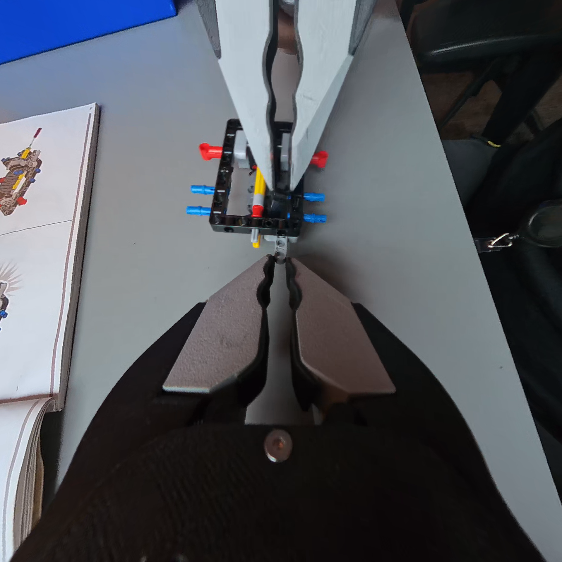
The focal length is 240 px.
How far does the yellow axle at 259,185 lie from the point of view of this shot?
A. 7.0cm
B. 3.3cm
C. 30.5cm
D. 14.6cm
D
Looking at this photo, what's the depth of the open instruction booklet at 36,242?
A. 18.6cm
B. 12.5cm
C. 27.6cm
A
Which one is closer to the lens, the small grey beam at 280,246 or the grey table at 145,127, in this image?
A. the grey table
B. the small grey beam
B
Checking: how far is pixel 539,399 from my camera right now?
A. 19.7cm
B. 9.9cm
A
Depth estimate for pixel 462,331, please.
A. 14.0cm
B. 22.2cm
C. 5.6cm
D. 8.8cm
A
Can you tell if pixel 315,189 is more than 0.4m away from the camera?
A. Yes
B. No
B
